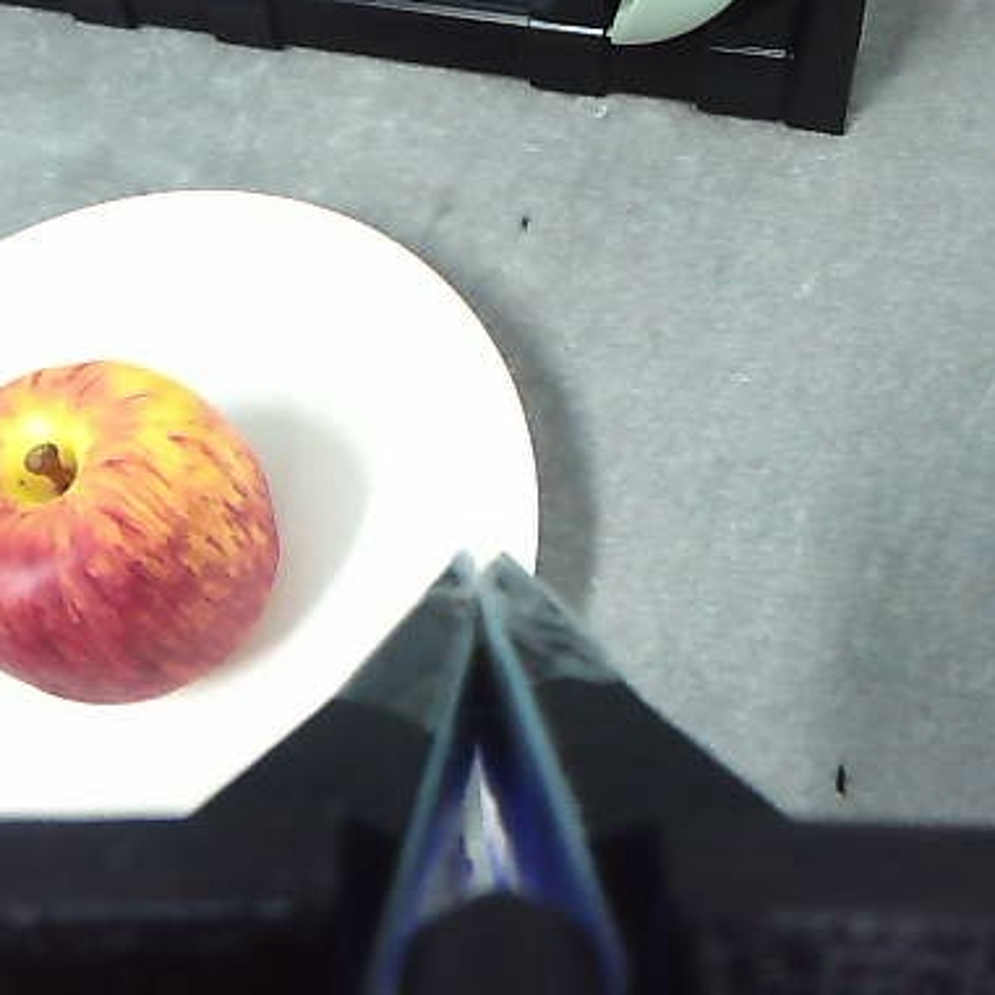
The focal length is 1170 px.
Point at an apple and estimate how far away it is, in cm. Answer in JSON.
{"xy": [90, 539], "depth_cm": 23.1}
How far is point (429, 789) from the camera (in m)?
0.09
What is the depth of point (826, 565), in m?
0.27
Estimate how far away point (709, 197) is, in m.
0.33
